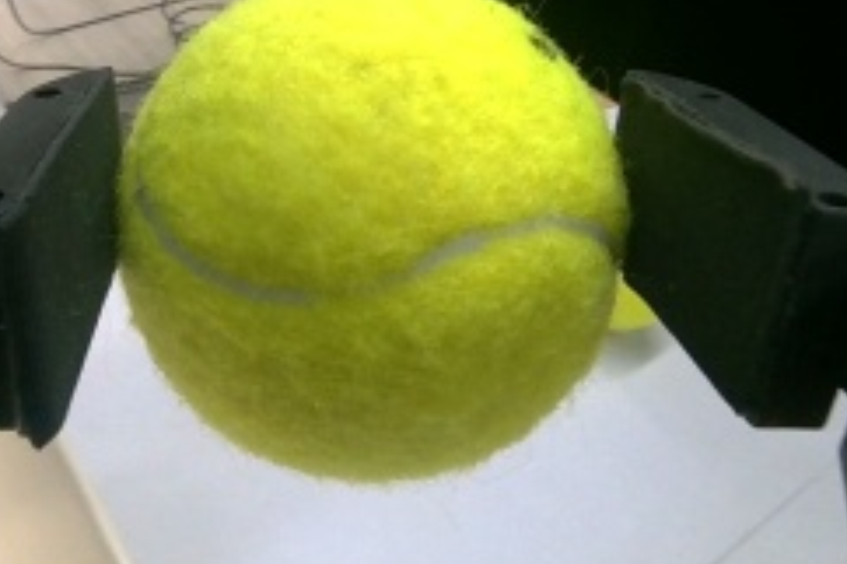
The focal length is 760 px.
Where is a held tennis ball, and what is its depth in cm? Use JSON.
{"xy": [372, 211], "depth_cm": 8.5}
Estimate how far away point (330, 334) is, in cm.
8.8
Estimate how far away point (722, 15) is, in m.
1.32
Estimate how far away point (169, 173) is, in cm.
9.6
